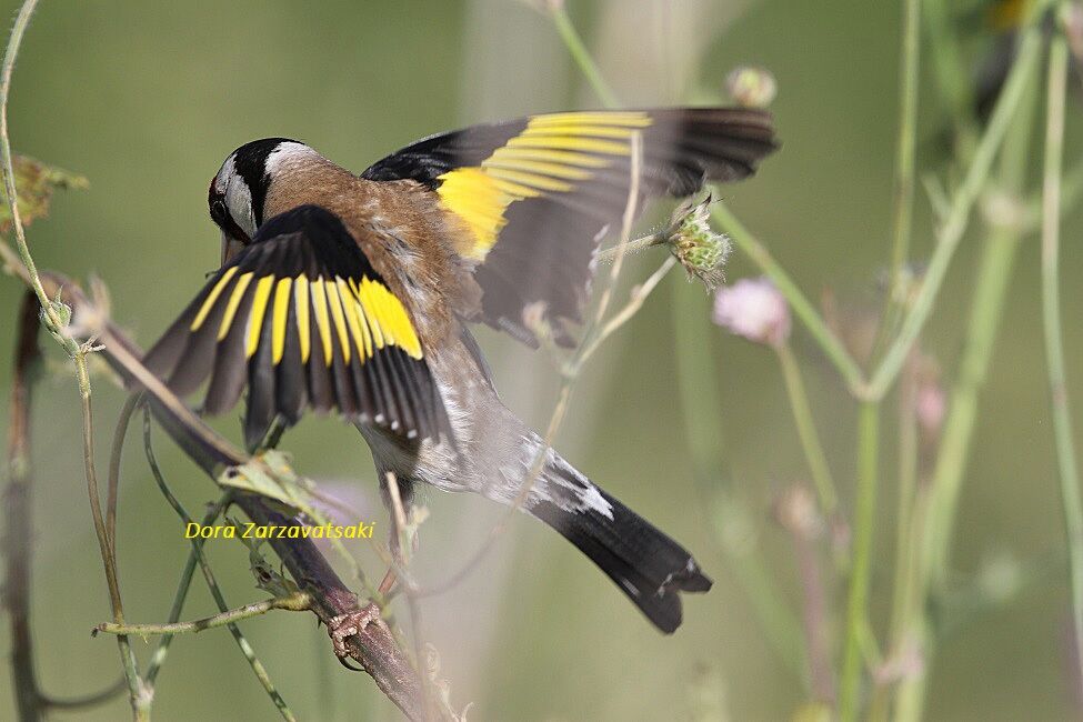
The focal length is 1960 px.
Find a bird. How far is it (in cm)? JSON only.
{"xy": [420, 294], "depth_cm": 39.5}
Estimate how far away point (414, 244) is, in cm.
40.3
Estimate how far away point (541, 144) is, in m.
0.431
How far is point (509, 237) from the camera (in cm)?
41.9
